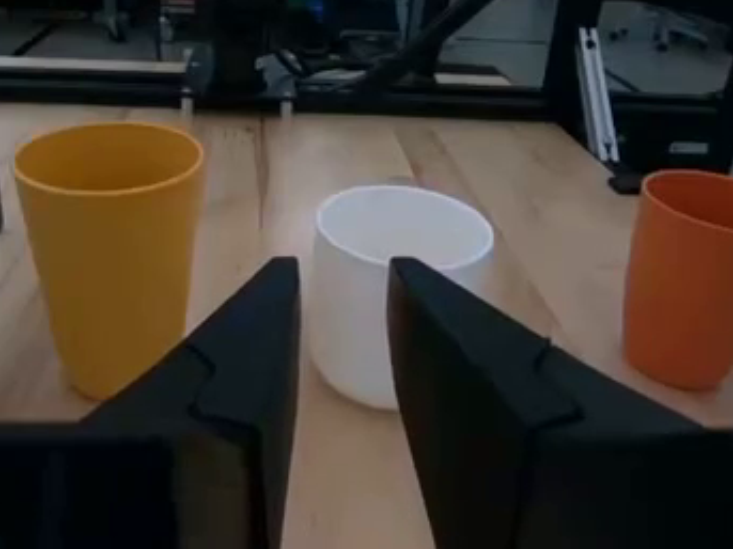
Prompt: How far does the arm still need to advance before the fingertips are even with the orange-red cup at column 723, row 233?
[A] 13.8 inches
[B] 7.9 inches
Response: B

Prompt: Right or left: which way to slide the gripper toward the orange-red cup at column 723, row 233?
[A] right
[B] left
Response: A

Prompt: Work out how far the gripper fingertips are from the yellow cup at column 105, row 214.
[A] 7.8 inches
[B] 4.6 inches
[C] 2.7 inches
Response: A

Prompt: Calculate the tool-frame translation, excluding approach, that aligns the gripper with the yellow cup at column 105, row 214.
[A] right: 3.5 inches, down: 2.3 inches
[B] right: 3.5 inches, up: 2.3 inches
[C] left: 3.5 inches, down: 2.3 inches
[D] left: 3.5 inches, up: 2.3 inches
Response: C

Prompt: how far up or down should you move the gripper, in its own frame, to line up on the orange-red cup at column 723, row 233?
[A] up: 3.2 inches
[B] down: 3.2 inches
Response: B

